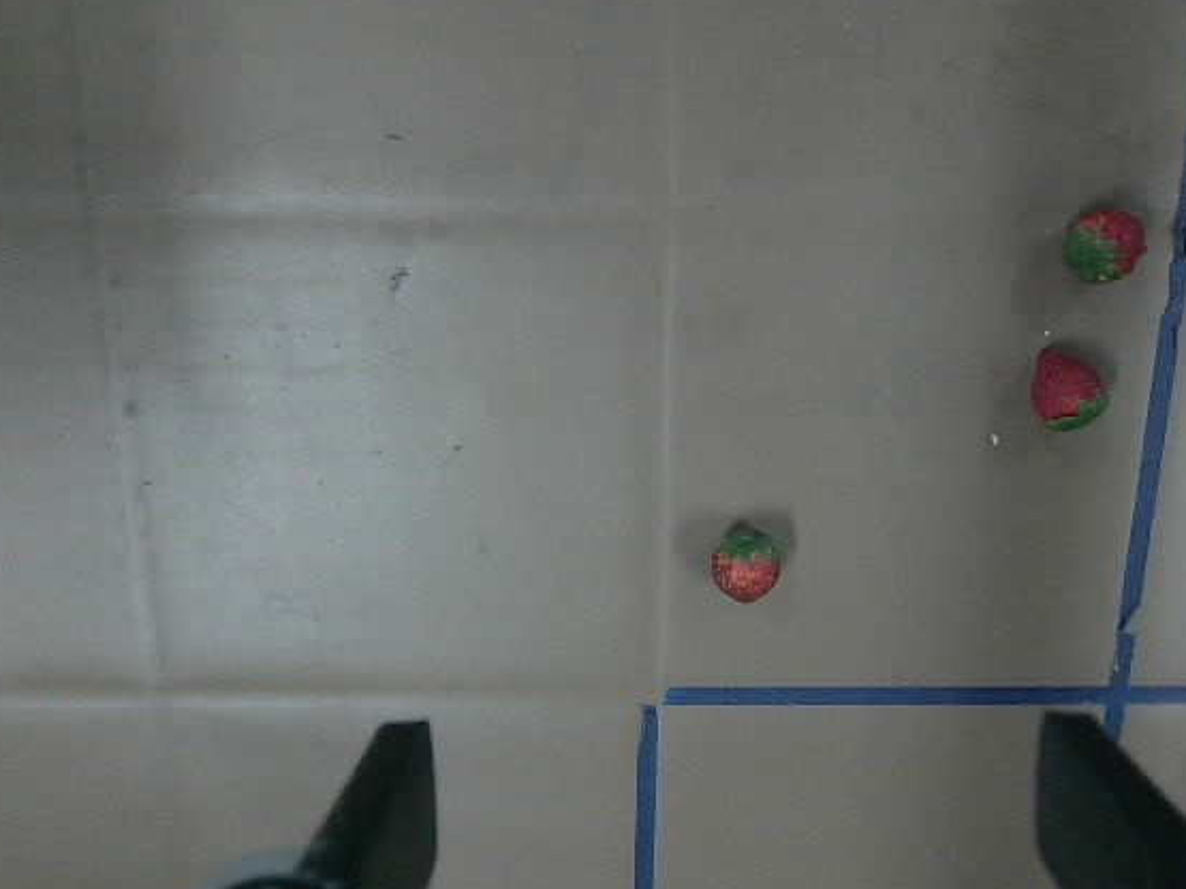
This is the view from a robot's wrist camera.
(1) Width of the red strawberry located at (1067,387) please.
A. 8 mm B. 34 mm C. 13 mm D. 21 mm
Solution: B
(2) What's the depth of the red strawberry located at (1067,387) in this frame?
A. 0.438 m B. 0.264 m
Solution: A
